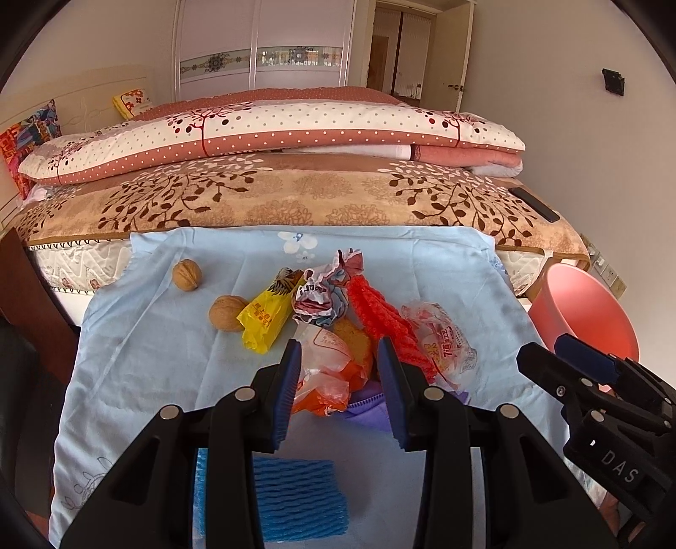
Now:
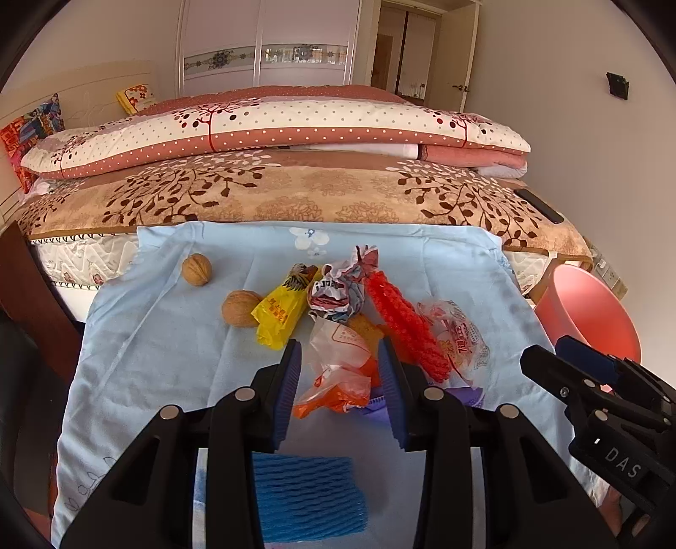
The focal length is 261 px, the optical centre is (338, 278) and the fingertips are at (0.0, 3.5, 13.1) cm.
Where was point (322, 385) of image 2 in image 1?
[301, 389]
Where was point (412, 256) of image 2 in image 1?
[401, 258]
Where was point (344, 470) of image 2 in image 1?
[325, 473]
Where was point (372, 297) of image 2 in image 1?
[352, 301]
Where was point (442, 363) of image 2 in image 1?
[426, 367]
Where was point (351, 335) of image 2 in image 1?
[332, 340]
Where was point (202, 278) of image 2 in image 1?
[192, 283]
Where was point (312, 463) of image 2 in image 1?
[292, 465]
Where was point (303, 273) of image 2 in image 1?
[288, 277]
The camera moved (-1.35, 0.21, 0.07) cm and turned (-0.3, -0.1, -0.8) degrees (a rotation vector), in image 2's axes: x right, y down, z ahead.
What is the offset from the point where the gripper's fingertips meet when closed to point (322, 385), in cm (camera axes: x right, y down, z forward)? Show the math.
Match in image 1: (301, 389)
Lens distortion: too large to triangulate
Depth: about 15.1 cm
Right of the camera: about -1.0 cm
Down from the camera: about 6.6 cm
From the fingertips = (right, down, depth) - fingertips = (-1.0, 6.6, 15.1) - (0.0, 3.5, 13.1) = (-1.0, 3.1, 2.0) cm
Between the fingers? no
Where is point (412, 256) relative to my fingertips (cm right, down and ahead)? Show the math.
Match in image 1: (401, 258)
Lens distortion: too large to triangulate
Depth: about 32.0 cm
Right of the camera: about 9.3 cm
Down from the camera: about -2.8 cm
From the fingertips = (right, down, depth) - fingertips = (9.3, -2.8, 32.0) - (0.0, 3.5, 13.1) = (9.3, -6.3, 18.9) cm
Between the fingers? no
